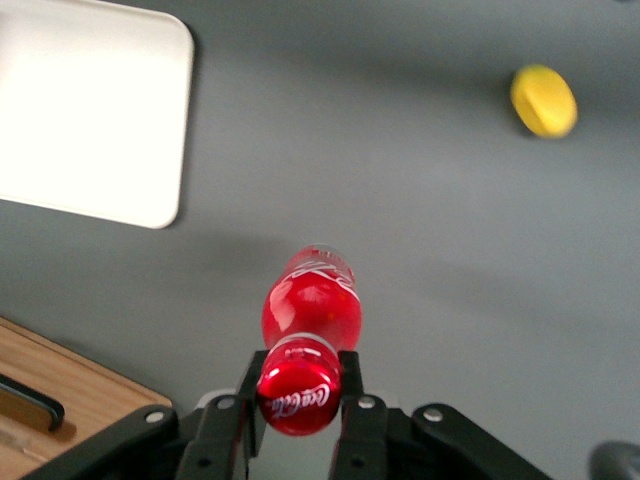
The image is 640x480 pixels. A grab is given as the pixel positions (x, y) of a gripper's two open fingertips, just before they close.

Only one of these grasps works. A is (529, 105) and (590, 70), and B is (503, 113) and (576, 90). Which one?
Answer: B

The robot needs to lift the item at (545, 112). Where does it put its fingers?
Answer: [[534, 63], [545, 139]]

